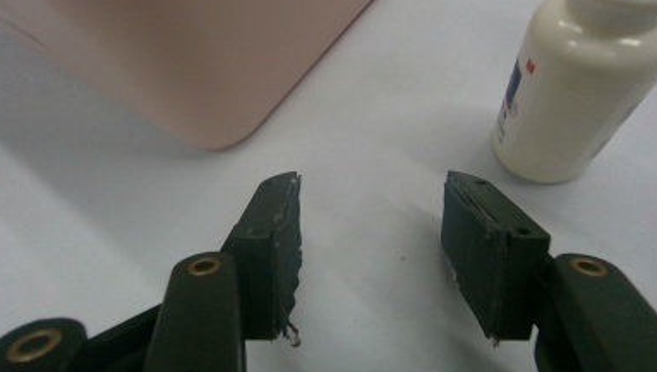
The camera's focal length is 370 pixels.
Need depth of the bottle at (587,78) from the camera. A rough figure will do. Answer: 8 centimetres or so.
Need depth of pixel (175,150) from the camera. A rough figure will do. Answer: 15 centimetres or so.
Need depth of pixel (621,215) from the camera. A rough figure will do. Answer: 11 centimetres or so.
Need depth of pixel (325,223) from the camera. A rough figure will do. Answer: 13 centimetres or so.
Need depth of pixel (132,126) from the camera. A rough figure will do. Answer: 16 centimetres or so.
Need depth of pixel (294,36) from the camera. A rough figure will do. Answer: 14 centimetres or so.
